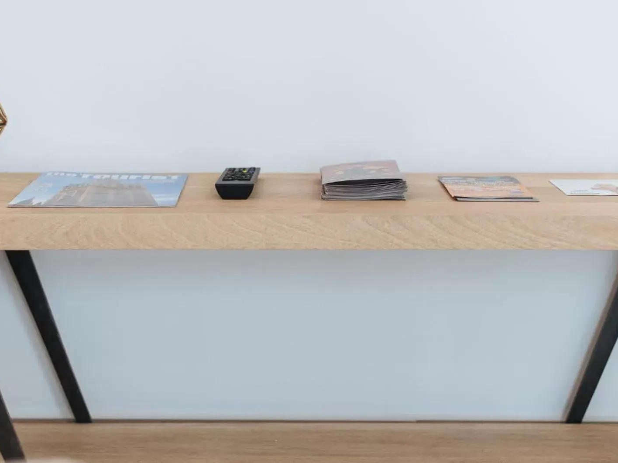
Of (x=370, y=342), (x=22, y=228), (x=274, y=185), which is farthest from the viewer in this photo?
(x=370, y=342)

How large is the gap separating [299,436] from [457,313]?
42 centimetres

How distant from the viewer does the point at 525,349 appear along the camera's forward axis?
5.26ft

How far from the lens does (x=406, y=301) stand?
1.57 meters

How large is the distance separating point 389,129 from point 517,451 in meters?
0.69

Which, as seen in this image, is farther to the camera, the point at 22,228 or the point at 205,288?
the point at 205,288

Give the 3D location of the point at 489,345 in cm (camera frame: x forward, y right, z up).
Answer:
(160, 39, -24)

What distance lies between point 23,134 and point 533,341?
1135 mm

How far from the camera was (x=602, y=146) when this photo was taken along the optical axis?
4.86 ft

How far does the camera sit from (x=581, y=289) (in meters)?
1.57

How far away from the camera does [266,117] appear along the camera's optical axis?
1.47 m

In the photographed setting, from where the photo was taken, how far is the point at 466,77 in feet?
4.76

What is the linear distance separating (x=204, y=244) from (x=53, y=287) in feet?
1.84

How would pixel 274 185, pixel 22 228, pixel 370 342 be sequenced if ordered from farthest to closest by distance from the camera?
pixel 370 342 > pixel 274 185 > pixel 22 228

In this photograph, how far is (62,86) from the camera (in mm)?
1443

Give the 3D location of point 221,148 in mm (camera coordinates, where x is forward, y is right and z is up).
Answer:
(1480, -173, 166)

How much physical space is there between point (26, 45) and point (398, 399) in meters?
1.05

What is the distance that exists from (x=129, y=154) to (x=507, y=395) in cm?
95

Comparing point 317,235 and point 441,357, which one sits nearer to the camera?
point 317,235

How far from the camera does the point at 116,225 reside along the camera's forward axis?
1.14 meters

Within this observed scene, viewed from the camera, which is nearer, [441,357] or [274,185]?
[274,185]

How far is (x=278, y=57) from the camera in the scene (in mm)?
1438

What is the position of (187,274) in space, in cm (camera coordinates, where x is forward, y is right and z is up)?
(156, -26, -9)
